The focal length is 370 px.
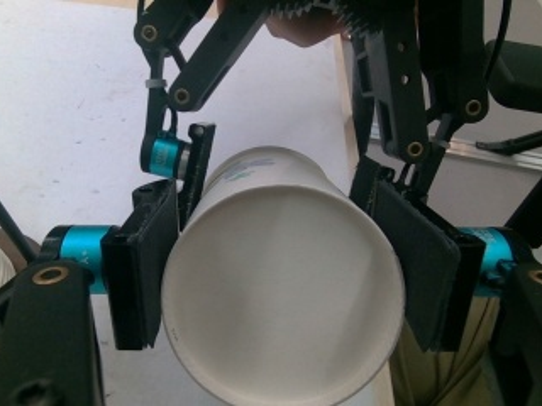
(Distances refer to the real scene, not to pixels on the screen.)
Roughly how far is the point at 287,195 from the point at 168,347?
170 mm

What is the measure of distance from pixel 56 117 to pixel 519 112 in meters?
1.48

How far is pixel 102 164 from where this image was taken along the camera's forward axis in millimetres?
279

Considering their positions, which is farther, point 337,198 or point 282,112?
point 282,112

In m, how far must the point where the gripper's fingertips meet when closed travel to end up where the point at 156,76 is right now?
0.07

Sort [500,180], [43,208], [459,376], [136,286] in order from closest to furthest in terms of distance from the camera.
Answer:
[136,286] < [43,208] < [459,376] < [500,180]

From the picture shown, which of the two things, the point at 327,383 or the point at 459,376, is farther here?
the point at 459,376

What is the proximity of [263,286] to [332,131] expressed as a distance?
0.28m

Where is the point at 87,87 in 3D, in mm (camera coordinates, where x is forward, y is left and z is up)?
(331, 172, 109)

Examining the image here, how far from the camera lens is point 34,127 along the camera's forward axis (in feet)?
0.96

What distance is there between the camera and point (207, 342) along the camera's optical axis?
81 millimetres

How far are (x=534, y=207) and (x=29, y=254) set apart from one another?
503mm

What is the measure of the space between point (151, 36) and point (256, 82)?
25.9 cm

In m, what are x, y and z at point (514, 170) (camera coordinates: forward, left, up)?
(1.149, -0.723, 0.099)

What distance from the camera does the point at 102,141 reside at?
0.29 metres

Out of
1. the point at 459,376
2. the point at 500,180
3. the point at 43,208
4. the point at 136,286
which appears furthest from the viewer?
the point at 500,180

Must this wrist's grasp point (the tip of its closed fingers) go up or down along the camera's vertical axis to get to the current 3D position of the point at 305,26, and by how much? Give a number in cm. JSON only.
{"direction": "up", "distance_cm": 8.5}

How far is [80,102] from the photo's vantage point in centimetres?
31.7

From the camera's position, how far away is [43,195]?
254 millimetres

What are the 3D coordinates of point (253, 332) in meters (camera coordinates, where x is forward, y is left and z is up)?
(0.081, 0.004, -0.029)

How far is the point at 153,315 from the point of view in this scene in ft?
0.26

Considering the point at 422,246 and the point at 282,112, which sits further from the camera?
the point at 282,112

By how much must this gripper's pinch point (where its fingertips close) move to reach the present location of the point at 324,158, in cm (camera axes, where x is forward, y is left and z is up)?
(20.1, -4.4, 4.5)

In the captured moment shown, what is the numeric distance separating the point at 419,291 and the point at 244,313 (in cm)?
3.9

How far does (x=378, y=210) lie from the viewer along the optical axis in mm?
107

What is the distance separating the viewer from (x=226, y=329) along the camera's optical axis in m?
0.08

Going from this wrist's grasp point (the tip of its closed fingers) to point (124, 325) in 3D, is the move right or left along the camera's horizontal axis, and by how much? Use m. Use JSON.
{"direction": "left", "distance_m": 0.032}
